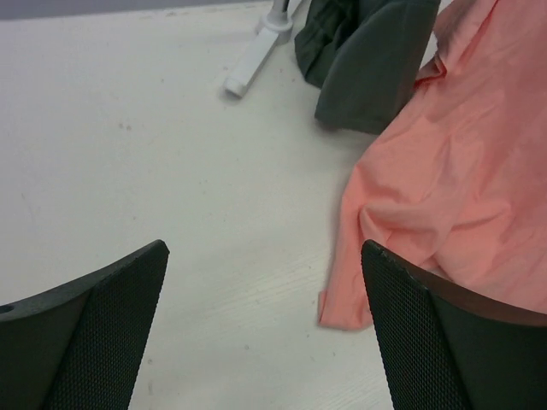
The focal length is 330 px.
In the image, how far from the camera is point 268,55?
0.539 meters

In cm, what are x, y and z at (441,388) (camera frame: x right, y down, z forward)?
(4.1, 4.5, 8.2)

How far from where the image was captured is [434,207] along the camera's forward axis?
0.384 metres

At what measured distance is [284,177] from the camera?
441 mm

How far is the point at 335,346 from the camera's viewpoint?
1.149 feet

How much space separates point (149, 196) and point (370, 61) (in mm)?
296

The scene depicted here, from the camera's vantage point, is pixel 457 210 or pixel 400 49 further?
pixel 457 210

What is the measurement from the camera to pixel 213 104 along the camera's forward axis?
1.570 feet

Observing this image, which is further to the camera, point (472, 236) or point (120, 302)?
point (472, 236)

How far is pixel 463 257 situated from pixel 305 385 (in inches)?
9.41

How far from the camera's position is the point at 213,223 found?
0.392m

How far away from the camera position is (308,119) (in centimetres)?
49.7

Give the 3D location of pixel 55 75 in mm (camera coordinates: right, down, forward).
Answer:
(-309, -182, 454)

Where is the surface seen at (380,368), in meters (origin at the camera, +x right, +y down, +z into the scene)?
(0.107, 0.169, 0.347)

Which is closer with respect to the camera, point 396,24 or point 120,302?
point 120,302

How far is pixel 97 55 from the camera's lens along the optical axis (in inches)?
19.07

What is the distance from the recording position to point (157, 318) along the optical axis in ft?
1.092

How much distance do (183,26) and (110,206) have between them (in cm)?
34.5

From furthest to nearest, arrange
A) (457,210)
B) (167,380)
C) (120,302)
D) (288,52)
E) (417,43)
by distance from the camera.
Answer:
(288,52) > (457,210) > (417,43) > (167,380) > (120,302)

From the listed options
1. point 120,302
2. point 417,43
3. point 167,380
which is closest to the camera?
point 120,302

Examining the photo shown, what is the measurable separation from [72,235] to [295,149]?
291mm

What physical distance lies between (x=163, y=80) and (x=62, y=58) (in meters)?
0.144

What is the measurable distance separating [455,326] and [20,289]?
38.8cm
